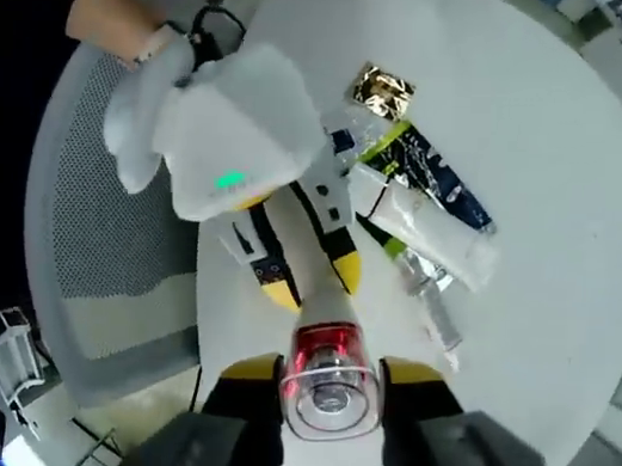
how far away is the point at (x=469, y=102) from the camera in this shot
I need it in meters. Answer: 0.232 m, roughly.
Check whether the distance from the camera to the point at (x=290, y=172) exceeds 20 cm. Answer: No
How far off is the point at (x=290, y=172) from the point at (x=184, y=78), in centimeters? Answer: Estimated: 5.6 cm.
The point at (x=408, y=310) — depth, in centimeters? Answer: 23.6 cm.
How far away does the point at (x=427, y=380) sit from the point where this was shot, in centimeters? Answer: The depth is 7.2 cm.
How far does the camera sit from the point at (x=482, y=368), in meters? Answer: Roughly 0.229 m from the viewpoint.
